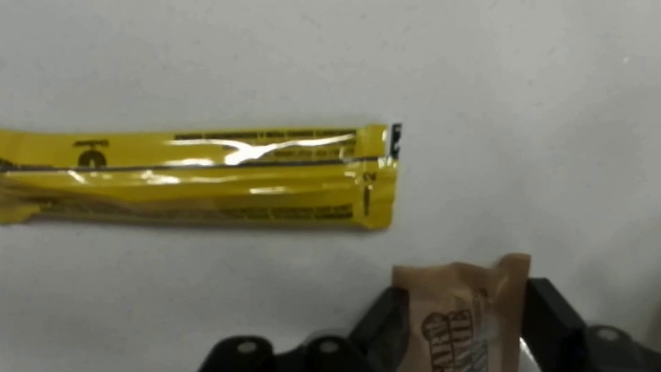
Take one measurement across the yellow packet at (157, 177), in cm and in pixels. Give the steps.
Physical size ~ 2.2 cm
Edges: (157, 222), (159, 132)
Size in the image = sqrt((159 - 157)**2 + (222 - 132)**2) = 90 px
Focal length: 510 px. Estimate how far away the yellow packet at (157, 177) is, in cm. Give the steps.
Depth = focal length * physical size / size in the image = 510 * 2.2 / 90 = 12.5 cm
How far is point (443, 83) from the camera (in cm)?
13.6
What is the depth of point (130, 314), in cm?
14.3
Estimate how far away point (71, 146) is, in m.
0.118
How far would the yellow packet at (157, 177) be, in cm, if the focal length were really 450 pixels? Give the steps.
Depth = focal length * physical size / size in the image = 450 * 2.2 / 90 = 11.0 cm
